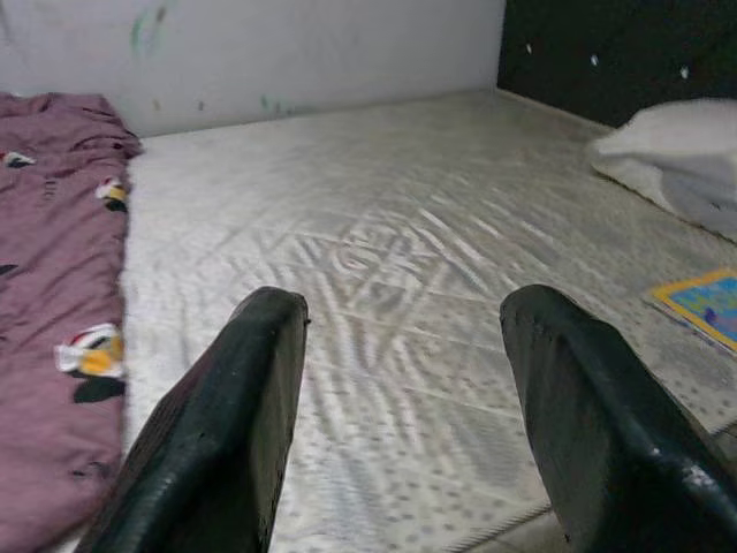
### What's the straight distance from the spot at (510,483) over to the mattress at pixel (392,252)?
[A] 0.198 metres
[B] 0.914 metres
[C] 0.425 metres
C

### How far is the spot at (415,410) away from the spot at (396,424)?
0.028 metres.

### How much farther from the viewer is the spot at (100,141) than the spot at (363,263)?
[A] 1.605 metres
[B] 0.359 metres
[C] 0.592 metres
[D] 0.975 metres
B

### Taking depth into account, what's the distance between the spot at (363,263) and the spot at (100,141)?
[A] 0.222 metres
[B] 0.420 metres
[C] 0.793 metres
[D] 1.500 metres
C

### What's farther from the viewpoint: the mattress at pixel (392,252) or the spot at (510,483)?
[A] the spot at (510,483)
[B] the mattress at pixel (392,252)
B

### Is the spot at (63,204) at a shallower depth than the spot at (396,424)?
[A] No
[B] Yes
A

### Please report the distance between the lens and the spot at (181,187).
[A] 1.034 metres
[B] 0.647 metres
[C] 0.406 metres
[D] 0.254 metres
A

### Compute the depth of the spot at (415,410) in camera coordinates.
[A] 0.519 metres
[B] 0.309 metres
A

